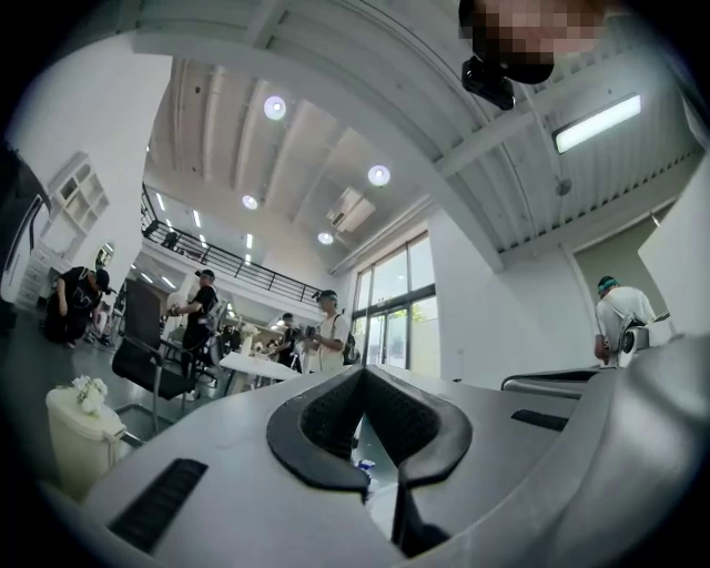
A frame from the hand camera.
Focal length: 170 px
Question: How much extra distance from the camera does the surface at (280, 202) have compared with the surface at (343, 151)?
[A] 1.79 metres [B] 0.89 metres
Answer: [A]

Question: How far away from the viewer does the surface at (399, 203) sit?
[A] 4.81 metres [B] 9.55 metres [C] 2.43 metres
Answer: [A]

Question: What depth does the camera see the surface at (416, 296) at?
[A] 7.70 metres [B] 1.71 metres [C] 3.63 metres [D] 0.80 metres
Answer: [C]

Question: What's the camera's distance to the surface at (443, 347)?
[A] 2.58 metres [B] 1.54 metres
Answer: [A]

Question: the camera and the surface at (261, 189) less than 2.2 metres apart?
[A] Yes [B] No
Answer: [B]

